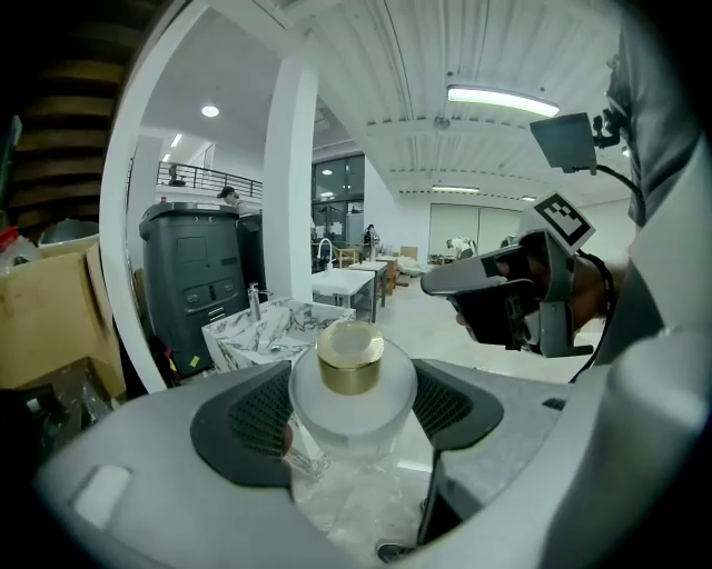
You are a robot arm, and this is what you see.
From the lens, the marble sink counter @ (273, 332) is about seventy-four centimetres away.
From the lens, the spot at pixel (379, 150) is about two hundred sixty-nine centimetres away.
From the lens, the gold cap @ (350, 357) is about six centimetres away.
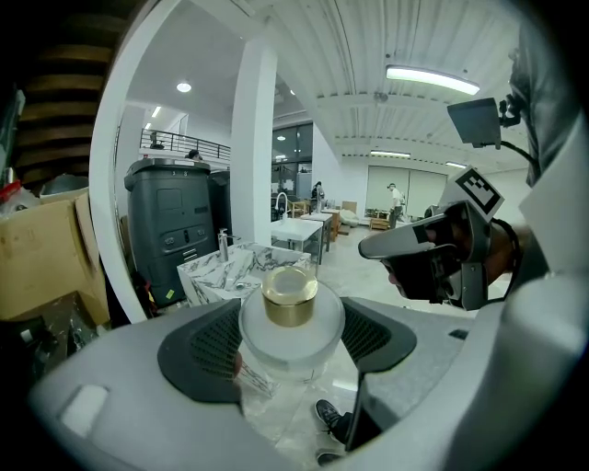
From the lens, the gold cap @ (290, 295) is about six centimetres away.
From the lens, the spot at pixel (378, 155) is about four hundred eighty centimetres away.
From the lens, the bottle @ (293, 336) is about six centimetres away.
